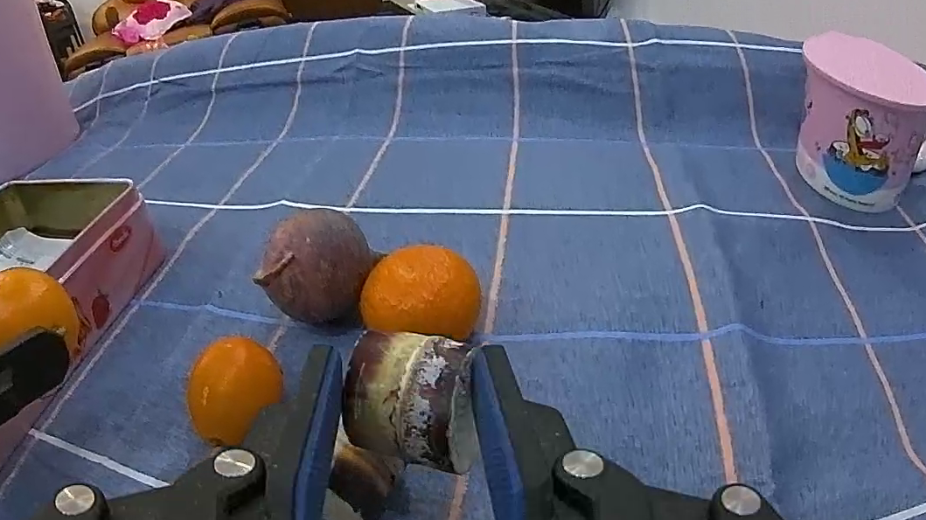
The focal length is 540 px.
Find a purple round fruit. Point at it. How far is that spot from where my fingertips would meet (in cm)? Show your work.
Where the fingertips would meet: pixel (407, 369), depth ≈ 12.9 cm
Purple round fruit: pixel (316, 265), depth ≈ 20.2 cm
Forward = object depth - fingertip depth = 20.2 - 12.9 = 7.3 cm
Right of the fingertips ≈ -3.4 cm
Down from the fingertips ≈ -2.0 cm
Straight-line distance = √(forward² + right² + down²) = √(7.3² + (-3.4)² + (-2.0)²) = 8.3 cm
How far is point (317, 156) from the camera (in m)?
0.367
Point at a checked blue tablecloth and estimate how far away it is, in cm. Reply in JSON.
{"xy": [572, 162], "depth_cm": 32.0}
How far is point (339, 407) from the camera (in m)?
0.113
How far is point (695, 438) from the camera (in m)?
0.150
